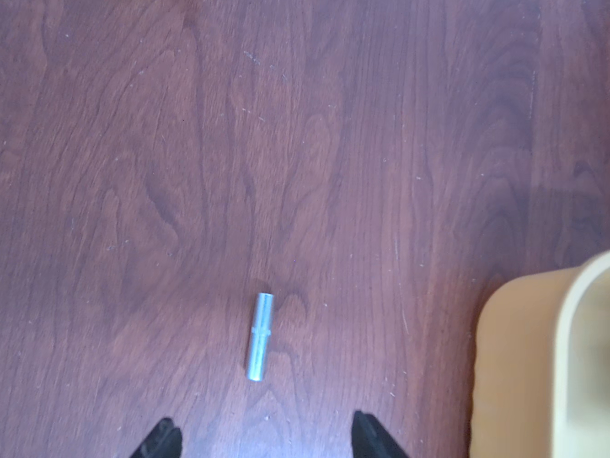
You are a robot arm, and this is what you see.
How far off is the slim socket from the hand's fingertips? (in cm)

Roughly 8.3 centimeters.

